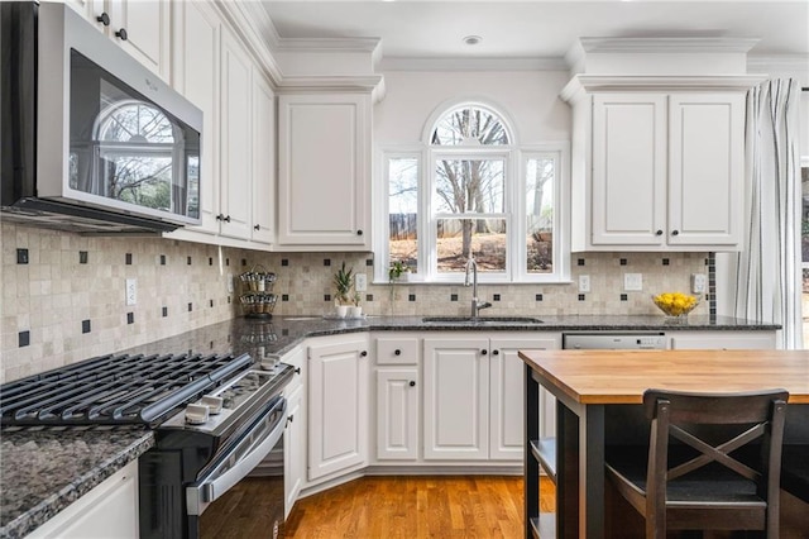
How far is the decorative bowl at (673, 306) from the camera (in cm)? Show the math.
Edge pixels: (652, 300), (700, 300)
True size ≈ 29.5 cm
Apparent size = 700 - 652 = 48 px
Focal length ≈ 520 px
Distance from the camera = focal length · true size / apparent size = 520 · 29.5 / 48 = 319.6 cm
